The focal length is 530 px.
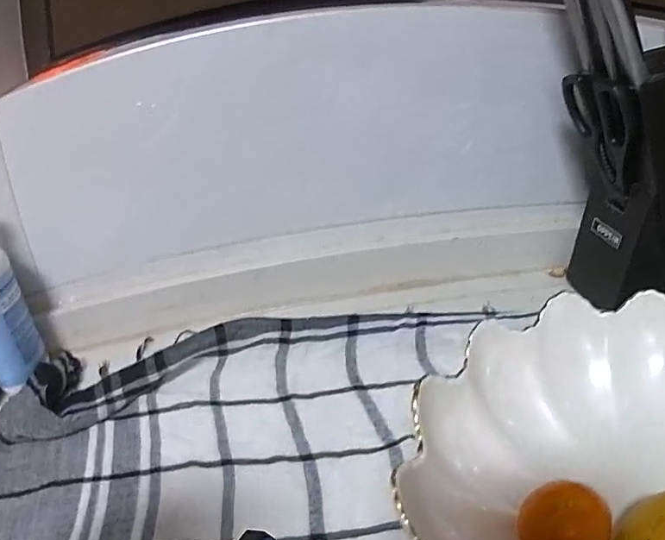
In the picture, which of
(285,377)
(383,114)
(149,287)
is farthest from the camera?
(149,287)

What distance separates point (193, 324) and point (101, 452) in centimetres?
15.5

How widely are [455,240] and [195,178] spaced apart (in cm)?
23.5

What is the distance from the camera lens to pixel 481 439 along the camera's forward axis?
0.27 m

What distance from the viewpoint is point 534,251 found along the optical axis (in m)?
0.47

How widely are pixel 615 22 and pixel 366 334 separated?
0.29 m

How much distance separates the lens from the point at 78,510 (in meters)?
0.30

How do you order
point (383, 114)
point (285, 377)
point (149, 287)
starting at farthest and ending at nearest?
point (149, 287), point (383, 114), point (285, 377)

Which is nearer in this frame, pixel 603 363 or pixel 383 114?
pixel 603 363

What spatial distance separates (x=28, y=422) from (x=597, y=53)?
0.52 metres

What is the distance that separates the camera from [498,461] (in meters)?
0.27

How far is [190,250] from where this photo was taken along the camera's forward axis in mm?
471

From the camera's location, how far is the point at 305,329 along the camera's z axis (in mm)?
423

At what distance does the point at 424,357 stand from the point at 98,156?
32.3cm

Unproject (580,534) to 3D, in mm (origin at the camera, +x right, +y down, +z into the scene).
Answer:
(106, 116, 195)

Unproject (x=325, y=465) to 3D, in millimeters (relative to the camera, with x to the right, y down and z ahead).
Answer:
(-7, 117, 309)

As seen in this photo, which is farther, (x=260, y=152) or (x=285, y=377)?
(x=260, y=152)

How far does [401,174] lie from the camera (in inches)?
17.90

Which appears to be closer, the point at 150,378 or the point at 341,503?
the point at 341,503

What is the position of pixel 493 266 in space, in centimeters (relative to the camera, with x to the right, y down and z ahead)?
(14.8, -0.5, 48.0)

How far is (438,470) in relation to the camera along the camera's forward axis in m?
0.23

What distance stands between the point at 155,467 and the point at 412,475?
0.20m

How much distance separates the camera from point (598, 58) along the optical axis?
0.35 m
